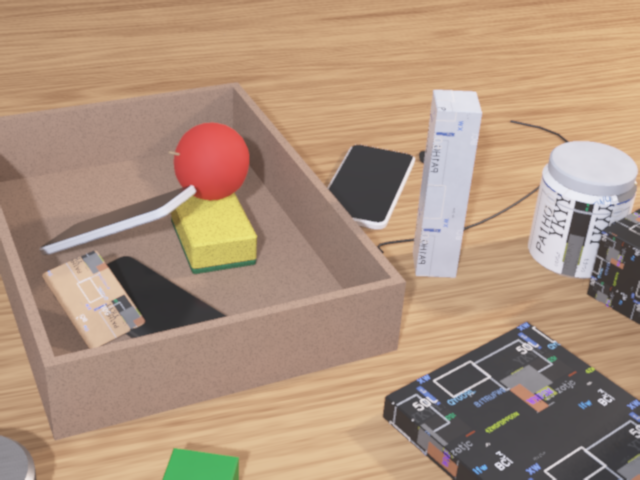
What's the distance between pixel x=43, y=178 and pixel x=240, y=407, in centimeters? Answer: approximately 40.8 centimeters
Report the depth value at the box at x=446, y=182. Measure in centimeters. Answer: approximately 93.0 centimeters
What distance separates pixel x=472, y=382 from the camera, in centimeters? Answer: approximately 83.3 centimeters
